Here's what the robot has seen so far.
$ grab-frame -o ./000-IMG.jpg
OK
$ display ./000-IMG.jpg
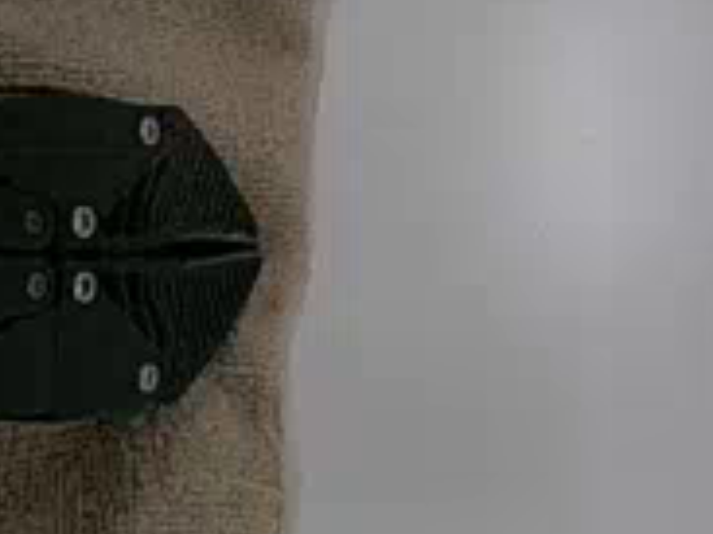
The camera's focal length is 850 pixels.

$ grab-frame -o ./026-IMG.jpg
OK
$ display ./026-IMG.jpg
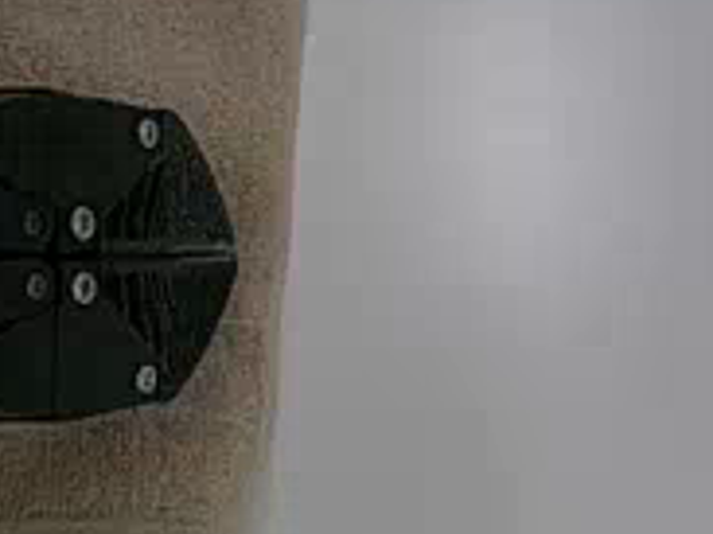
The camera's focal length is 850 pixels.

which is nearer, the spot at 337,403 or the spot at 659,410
The spot at 337,403
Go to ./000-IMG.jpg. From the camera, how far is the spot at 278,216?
Roughly 8.2 inches
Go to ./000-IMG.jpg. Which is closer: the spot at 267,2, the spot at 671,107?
The spot at 267,2
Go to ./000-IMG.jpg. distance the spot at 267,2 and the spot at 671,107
Roughly 6.0 inches
